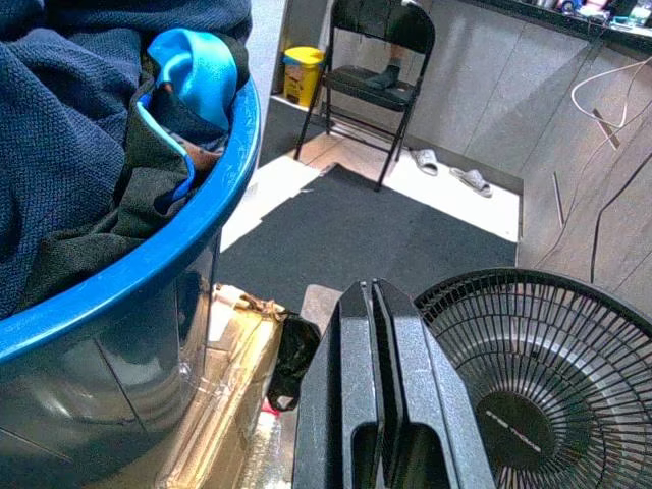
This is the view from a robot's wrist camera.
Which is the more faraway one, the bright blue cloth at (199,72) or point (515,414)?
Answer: point (515,414)
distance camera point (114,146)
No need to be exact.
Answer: 16 cm
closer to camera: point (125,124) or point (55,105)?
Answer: point (55,105)
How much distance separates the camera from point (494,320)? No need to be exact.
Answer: 44 cm
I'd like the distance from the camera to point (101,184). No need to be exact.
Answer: 15 cm
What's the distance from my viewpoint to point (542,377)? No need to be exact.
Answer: 42 cm
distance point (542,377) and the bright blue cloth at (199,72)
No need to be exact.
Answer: 43 cm
